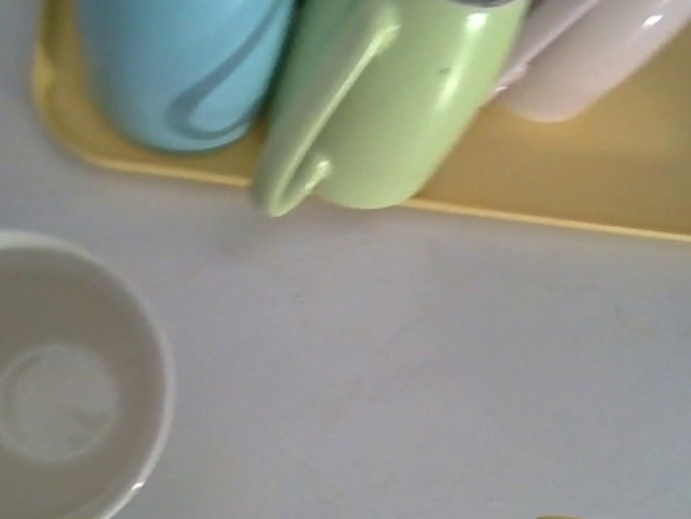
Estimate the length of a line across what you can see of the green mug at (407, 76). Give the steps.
Real span: about 7.5 cm
Endpoints: (292, 38), (485, 102)
Span in pixels = sqrt((485 - 292)^2 + (102 - 38)^2) = 203 px
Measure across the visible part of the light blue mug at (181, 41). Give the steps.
Real span: about 7.0 cm
Endpoints: (84, 41), (285, 41)
Span in pixels = 285 - 84 = 201 px
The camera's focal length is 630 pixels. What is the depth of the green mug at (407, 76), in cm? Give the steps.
Depth = focal length * real span / span in pixels = 630 * 7.5 / 203 = 23.3 cm
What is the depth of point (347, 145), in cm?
24.1
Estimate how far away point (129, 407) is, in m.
0.255
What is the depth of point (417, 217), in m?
0.303
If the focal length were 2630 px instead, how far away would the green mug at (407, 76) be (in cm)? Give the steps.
Depth = focal length * real span / span in pixels = 2630 * 7.5 / 203 = 97.2 cm
